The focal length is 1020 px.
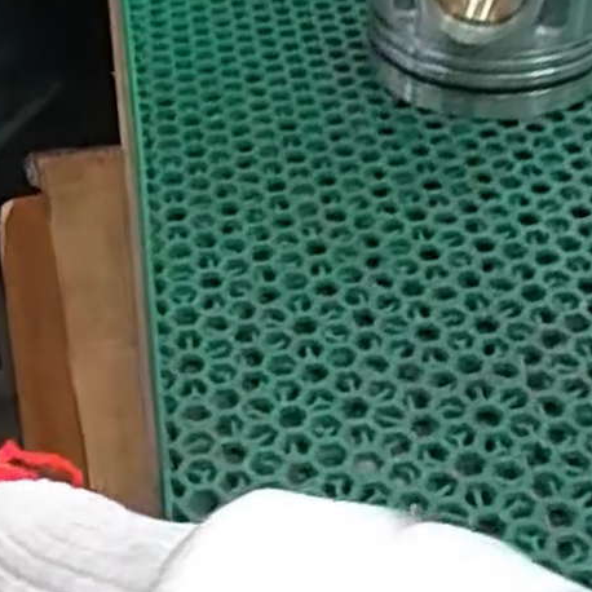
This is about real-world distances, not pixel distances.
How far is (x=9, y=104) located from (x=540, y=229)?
59.3 cm

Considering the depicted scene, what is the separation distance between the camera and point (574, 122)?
44.5cm

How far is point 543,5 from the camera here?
0.416 metres

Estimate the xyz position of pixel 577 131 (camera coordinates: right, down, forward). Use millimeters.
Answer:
(120, -69, 443)

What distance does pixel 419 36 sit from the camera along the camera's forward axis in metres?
0.449

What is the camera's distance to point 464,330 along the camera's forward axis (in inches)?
14.20

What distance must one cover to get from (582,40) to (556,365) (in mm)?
162

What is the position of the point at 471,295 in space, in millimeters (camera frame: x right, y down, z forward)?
(64, 0, 373)

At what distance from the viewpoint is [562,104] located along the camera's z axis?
44.9 centimetres

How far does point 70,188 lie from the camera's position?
0.883 m

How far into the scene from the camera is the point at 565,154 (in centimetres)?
43.1

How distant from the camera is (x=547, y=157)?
0.430 m

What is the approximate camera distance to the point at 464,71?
1.451 ft

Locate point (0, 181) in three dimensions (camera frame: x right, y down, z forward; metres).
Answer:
(-0.266, -0.101, 0.935)
